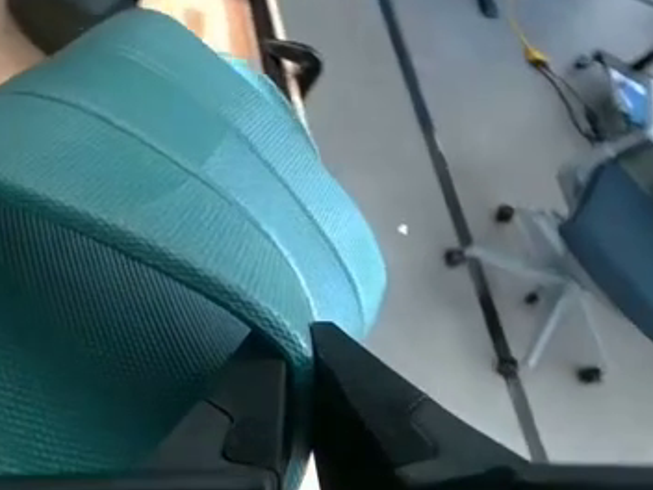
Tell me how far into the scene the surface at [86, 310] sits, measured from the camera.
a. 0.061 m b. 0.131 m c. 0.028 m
b. 0.131 m
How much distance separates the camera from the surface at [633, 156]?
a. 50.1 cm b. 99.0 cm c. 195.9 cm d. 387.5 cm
c. 195.9 cm
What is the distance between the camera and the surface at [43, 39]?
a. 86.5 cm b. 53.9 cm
b. 53.9 cm
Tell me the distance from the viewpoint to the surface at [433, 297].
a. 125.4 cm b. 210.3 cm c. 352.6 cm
b. 210.3 cm
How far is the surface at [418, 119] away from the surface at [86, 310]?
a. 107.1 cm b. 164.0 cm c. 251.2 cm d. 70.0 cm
c. 251.2 cm
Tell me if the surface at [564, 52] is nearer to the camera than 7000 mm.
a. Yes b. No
a. Yes
